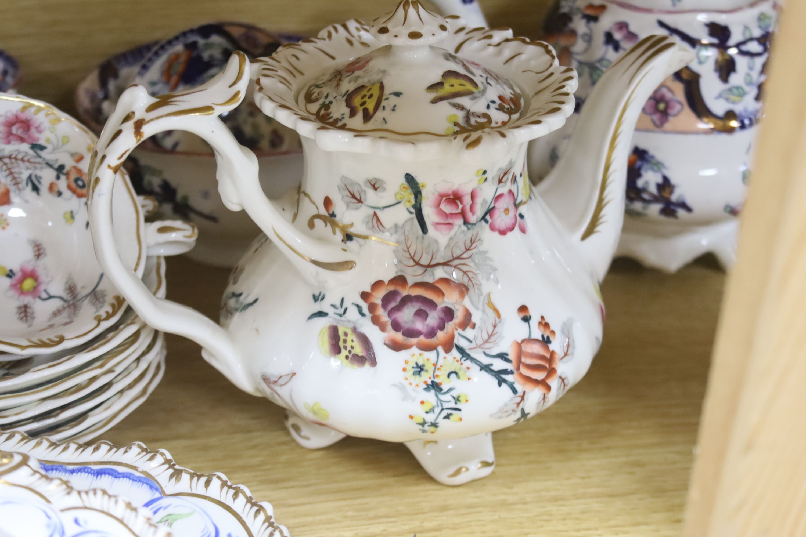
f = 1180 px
- Can you tell whether the teapot handle located at (231, 192) is broader than 40 millimetres? Answer yes or no.
- yes
- distance camera the teapot spout located at (608, 149)
A rough figure will do.
- 534 millimetres
- How far back from the lens is the teapot handle located at (231, 192)? A rough figure will do.
- 469 millimetres
